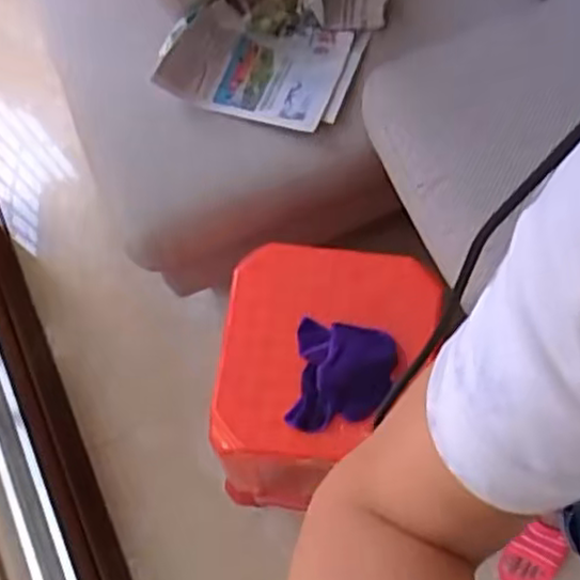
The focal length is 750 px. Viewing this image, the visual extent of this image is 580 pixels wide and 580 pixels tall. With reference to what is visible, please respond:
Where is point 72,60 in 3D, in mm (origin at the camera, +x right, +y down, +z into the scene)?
(-300, -322, 1106)

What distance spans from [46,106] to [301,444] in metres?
1.026

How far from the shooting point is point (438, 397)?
0.301 metres

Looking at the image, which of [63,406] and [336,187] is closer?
[336,187]

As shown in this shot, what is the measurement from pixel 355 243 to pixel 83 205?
535mm

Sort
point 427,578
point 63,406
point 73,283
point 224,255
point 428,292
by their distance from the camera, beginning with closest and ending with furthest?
1. point 427,578
2. point 428,292
3. point 224,255
4. point 63,406
5. point 73,283

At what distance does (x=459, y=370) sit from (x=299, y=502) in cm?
94.2

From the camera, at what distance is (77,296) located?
1.611 meters

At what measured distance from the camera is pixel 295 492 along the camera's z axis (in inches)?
45.93

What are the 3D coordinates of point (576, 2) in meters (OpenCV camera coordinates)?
(0.400, -0.401, 1.008)

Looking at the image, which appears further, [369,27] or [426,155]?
[369,27]

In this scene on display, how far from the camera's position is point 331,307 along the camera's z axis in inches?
36.96

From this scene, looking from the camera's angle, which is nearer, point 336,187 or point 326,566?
point 326,566

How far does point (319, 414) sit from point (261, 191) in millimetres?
362

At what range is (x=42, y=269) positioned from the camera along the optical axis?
5.376 ft

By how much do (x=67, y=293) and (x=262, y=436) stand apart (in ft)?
2.808

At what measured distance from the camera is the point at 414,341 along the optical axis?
91.5cm

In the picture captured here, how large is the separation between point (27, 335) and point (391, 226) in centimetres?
70.2

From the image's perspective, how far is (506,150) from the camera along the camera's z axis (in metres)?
0.945

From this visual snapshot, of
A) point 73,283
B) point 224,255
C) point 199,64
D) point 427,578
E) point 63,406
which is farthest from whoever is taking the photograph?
point 73,283

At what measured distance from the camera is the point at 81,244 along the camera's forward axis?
153.7 centimetres

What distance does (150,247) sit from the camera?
112.0 cm

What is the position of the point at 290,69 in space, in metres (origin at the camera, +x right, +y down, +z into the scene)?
(0.004, -0.313, 1.082)
